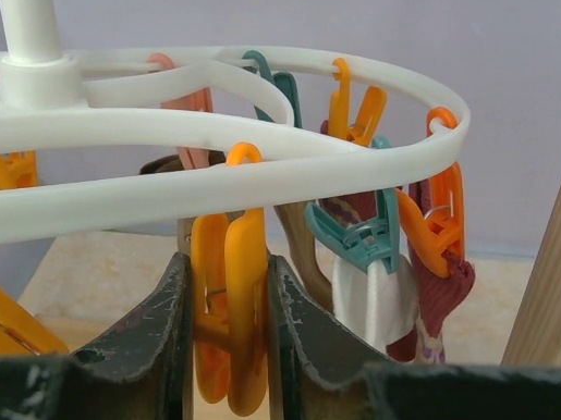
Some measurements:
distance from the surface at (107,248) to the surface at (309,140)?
684 mm
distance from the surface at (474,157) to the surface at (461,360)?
230 mm
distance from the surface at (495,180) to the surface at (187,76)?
473 mm
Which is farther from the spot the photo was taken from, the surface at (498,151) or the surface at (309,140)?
the surface at (498,151)
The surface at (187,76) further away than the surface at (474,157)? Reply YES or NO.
NO
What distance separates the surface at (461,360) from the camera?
548 mm
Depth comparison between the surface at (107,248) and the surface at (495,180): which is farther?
the surface at (107,248)
